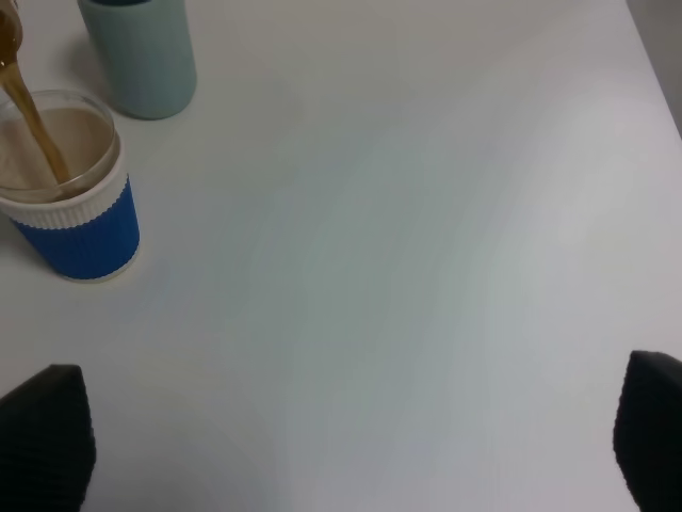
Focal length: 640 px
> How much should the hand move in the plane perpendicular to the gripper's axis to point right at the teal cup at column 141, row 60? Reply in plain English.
13.0 cm to the left and 3.4 cm up to line up with the teal cup at column 141, row 60.
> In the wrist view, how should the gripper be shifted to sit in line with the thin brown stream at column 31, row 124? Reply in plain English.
Move 15.2 cm to the left and 1.5 cm up to align with the thin brown stream at column 31, row 124.
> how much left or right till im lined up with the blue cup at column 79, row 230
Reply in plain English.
13.9 cm to the left, approximately.
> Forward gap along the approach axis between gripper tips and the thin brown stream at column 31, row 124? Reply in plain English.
Roughly 21.5 cm ahead of the tips.
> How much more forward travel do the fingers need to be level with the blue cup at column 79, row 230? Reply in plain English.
About 21.8 cm along the axis.
